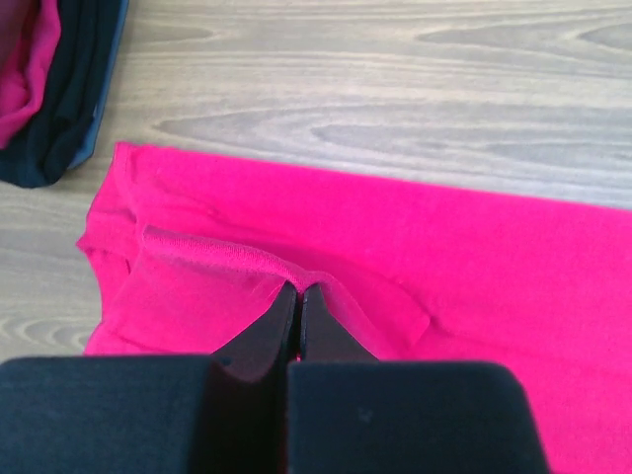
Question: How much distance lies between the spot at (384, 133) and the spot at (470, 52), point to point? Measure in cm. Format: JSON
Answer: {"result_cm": 7.6}

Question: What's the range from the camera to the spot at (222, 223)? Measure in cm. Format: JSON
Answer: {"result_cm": 27.2}

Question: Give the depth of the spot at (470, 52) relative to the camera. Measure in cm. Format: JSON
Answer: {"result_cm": 25.2}

